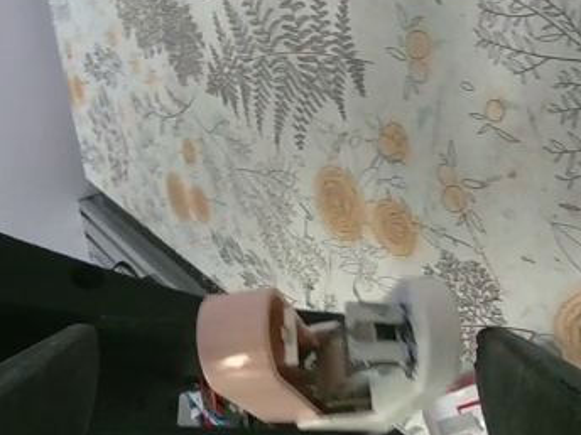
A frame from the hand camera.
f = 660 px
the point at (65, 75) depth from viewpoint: 0.69 metres
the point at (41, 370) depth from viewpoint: 0.11 metres
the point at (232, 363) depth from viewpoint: 0.14 metres
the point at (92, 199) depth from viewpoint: 0.79 metres
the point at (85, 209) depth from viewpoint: 0.78 metres
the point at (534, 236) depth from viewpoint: 0.23 metres
